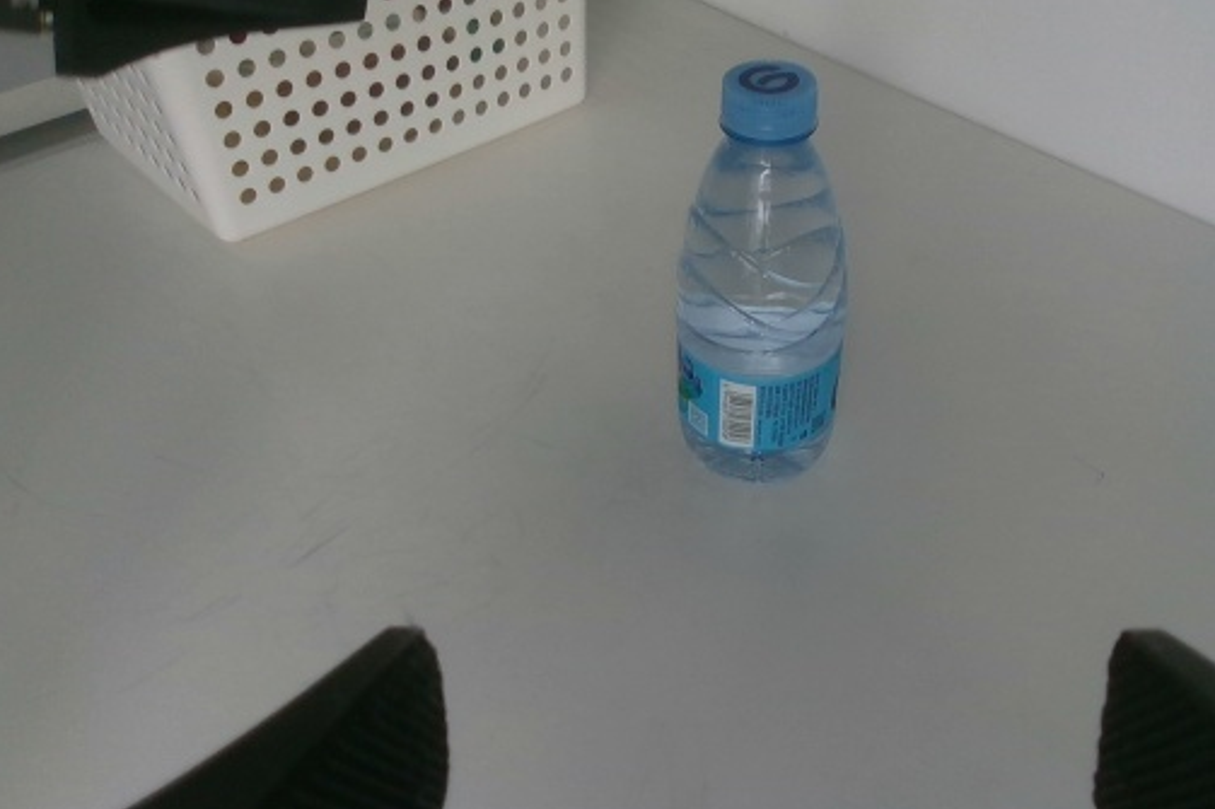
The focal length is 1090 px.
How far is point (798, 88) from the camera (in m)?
0.354
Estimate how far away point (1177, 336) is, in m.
0.528
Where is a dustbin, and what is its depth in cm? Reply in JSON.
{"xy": [363, 97], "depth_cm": 56.5}
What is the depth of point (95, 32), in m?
0.259
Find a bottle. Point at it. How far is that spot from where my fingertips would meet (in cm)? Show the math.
Where the fingertips would meet: at (782, 698), depth: about 11.9 cm
Bottle: at (762, 290), depth: about 39.0 cm
Forward = object depth - fingertip depth = 39.0 - 11.9 = 27.1 cm
Right of the fingertips: about 0.8 cm
Down from the fingertips: about -7.3 cm
Total distance = sqrt(forward^2 + right^2 + down^2) = sqrt(27.1^2 + 0.8^2 + (-7.3)^2) = 28.1 cm
